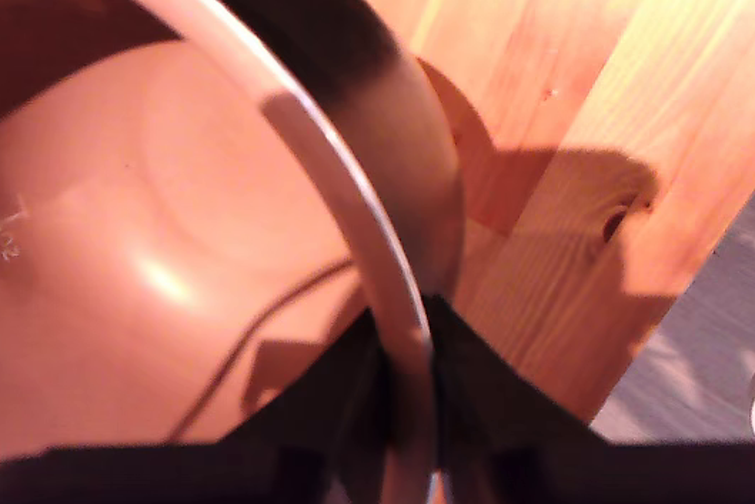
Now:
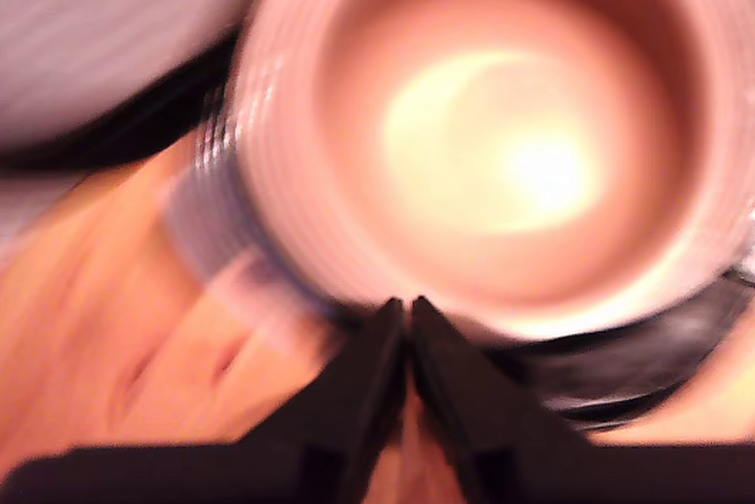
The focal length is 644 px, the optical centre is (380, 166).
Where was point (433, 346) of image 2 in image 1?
on the gripper
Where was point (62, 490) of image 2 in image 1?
on the gripper
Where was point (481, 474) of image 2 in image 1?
on the gripper
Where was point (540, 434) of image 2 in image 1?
on the gripper
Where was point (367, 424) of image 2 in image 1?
on the gripper
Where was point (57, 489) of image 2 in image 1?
on the gripper
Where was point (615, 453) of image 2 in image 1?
on the gripper
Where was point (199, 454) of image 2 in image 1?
on the gripper
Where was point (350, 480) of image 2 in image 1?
on the gripper
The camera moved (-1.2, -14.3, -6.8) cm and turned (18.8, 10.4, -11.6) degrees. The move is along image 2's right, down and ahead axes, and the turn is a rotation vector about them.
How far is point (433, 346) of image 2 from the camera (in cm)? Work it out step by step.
In image 1: it moves with the camera, so can't triangulate
Estimated depth ≈ 10.7 cm
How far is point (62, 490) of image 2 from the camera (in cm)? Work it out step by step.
In image 1: it moves with the camera, so can't triangulate
Estimated depth ≈ 5.5 cm
